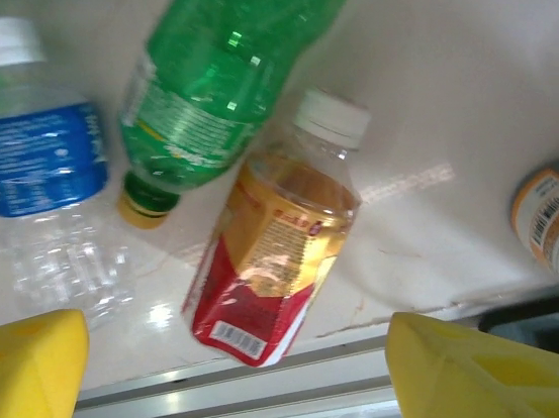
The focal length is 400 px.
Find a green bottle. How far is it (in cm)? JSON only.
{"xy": [250, 7], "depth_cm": 13.5}
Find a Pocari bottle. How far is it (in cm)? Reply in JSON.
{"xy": [29, 138], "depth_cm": 17.5}
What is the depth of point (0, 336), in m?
0.08
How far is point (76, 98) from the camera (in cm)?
20.0
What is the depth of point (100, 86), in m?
0.22
